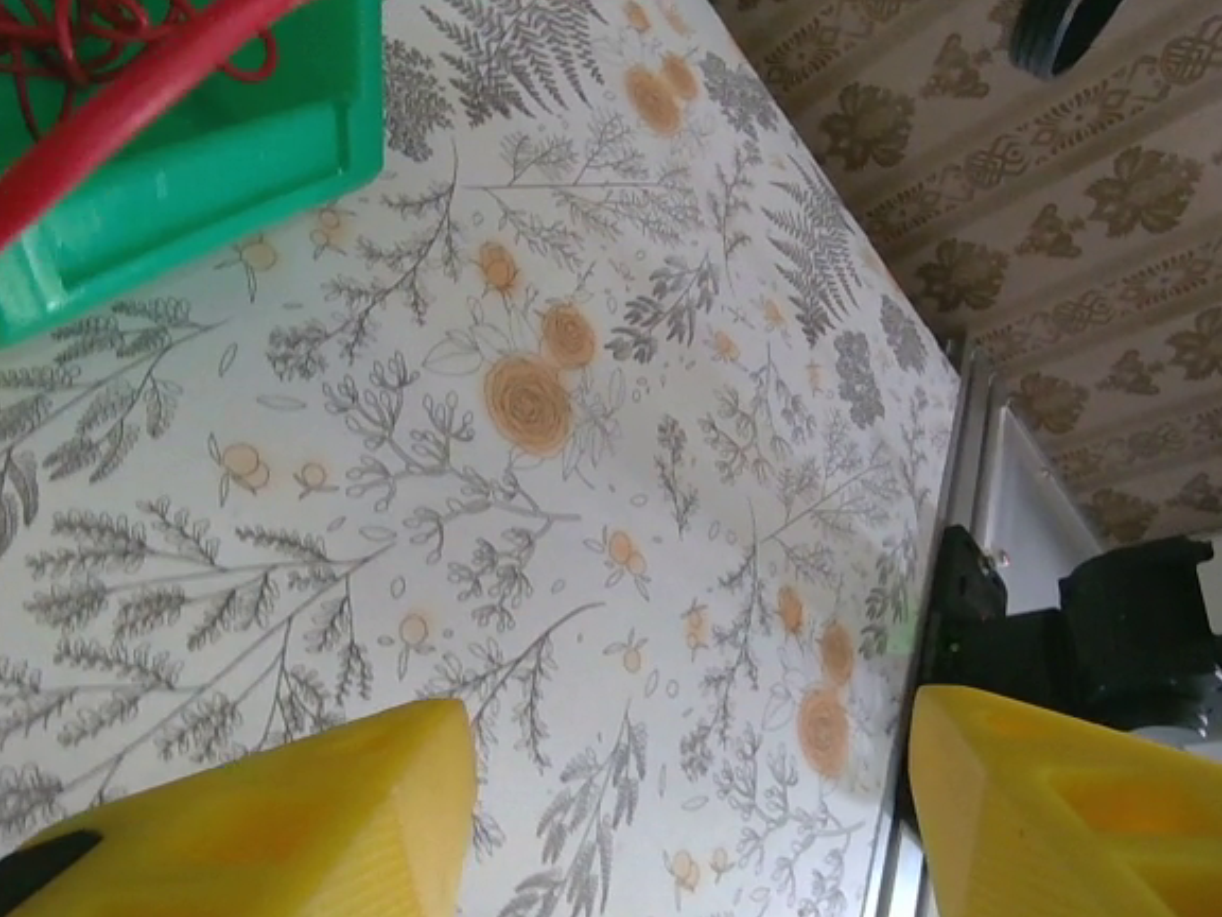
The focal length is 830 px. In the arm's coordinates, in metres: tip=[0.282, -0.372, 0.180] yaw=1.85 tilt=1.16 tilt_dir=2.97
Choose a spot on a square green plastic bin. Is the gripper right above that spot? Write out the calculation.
Square green plastic bin: at (202, 175)
Going straight down, the gripper lands at: (205, 820)
Gap right in the picture: about -0.052 m
Gap up in the picture: about 0.138 m
Picture right, in the arm's axes = (cos(yaw), sin(yaw)) = (cos(1.85), sin(1.85)) = (-0.276, 0.961)
Picture up, in the arm's axes = (-sin(yaw), cos(yaw)) = (-0.961, -0.276)
Move = gap right * picture right + gap up * picture up = -0.052 * (-0.276, 0.961) + 0.138 * (-0.961, -0.276) = (-0.118, -0.088) m
New position = tip + move = (0.282, -0.372) + (-0.118, -0.088) = (0.164, -0.460) m
Distance to move = sqrt((-0.118)^2 + (-0.088)^2) = 0.147 m
Lined up (within 0.02 m)? 0.147 >= 0.02, so no
